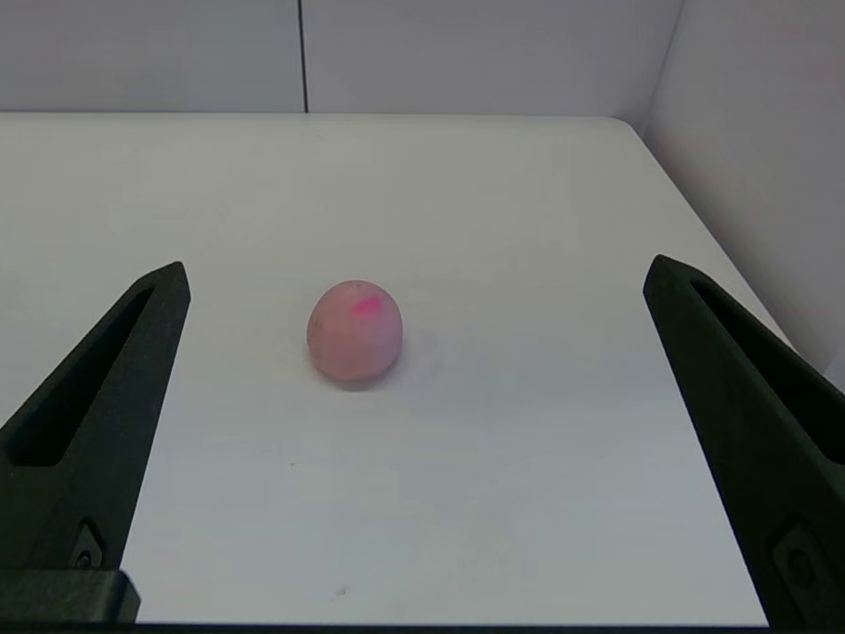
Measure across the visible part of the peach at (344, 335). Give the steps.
True size: about 5.5 cm
Edge pixels: (306, 335), (403, 335)
Apparent size = 403 - 306 = 97 px
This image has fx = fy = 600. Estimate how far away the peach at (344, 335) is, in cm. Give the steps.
Depth = focal length * true size / apparent size = 600 * 5.5 / 97 = 34.0 cm
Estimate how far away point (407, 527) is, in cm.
28.9
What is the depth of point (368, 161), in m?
0.596
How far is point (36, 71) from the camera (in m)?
0.670
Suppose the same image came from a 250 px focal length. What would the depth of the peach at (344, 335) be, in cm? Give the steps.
Depth = focal length * true size / apparent size = 250 * 5.5 / 97 = 14.2 cm
